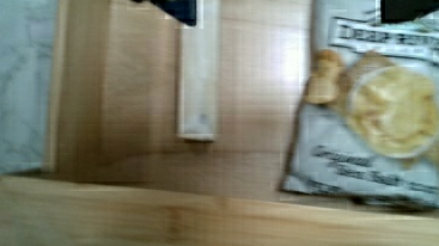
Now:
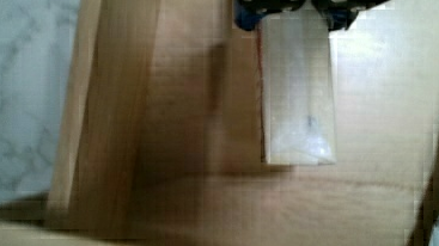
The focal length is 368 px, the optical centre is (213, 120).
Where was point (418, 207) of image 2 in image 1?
[282, 164]
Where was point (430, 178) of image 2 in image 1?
[288, 146]
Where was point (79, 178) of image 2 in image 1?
[59, 153]
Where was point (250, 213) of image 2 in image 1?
[176, 176]
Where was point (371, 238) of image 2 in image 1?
[254, 186]
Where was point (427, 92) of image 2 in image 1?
[284, 90]
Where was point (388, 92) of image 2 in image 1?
[259, 91]
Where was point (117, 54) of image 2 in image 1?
[78, 80]
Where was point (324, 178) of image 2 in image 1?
[223, 150]
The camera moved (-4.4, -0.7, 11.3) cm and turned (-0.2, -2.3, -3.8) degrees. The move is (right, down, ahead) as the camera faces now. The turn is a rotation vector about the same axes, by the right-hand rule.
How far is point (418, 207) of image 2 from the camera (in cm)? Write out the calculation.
In image 1: (282, 164)
Lens distortion: small
Corrected for the turn = (282, 164) rotated by (0.2, 2.3, 3.8) degrees = (294, 168)
Disparity in x = 294 − 418 = -124 px
Pixels from centre = 294 − 213 = 81 px
Depth = (focal length × move right − pixels from centre × move ahead) / disparity = (368 × (-4.4) − 81 × 11.3) / (-124) = (-1619.2 − 915.3) / (-124) = -2534.5 / (-124) = 20.4 cm
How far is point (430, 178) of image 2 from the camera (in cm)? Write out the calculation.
In image 1: (288, 146)
Lens distortion: small
Corrected for the turn = (288, 146) rotated by (0.2, 2.3, 3.8) degrees = (302, 150)
Disparity in x = 302 − 430 = -128 px
Pixels from centre = 302 − 213 = 89 px
Depth = (focal length × move right − pixels from centre × move ahead) / disparity = (368 × (-4.4) − 89 × 11.3) / (-128) = (-1619.2 − 1005.7) / (-128) = -2624.9 / (-128) = 20.5 cm
